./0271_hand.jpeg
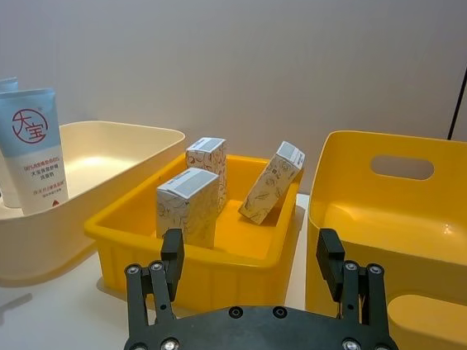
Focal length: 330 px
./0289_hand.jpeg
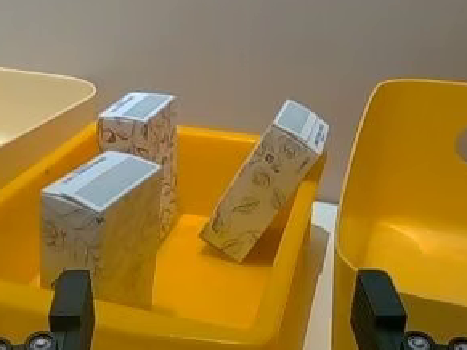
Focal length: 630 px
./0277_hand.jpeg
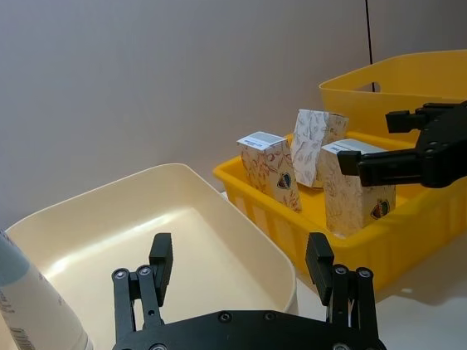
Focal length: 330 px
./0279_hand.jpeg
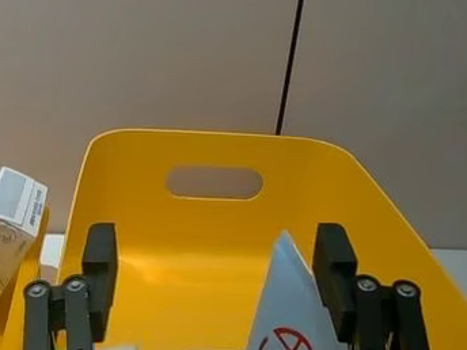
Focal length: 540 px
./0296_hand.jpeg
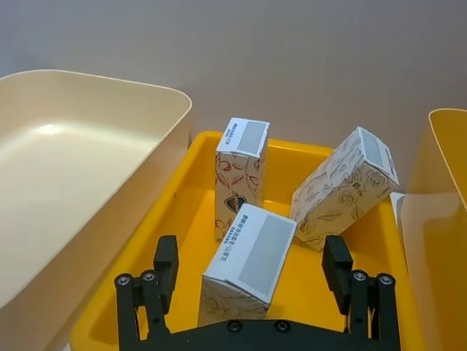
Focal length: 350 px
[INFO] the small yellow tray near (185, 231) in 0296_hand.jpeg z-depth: 32 centimeters
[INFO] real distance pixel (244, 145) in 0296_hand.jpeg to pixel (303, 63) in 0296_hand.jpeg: 15 centimeters
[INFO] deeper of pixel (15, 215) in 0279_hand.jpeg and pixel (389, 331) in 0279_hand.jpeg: pixel (15, 215) in 0279_hand.jpeg
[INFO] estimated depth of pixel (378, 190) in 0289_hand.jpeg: 49 centimeters
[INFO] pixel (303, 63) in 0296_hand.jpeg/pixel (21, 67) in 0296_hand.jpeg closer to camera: pixel (303, 63) in 0296_hand.jpeg
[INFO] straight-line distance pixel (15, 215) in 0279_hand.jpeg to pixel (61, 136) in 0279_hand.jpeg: 13 centimeters
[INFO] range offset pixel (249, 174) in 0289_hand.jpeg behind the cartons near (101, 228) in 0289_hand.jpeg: 12 centimeters
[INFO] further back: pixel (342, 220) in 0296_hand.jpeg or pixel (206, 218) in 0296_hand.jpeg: pixel (206, 218) in 0296_hand.jpeg
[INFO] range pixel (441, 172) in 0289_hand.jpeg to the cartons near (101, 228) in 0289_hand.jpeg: 29 centimeters
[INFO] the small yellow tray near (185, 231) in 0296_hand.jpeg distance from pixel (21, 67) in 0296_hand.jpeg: 35 centimeters
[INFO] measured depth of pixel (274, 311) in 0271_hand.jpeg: 12 centimeters
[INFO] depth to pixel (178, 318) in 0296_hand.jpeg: 27 centimeters
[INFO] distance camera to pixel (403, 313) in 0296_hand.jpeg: 20 centimeters
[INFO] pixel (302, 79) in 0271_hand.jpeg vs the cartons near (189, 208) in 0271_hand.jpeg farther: pixel (302, 79) in 0271_hand.jpeg
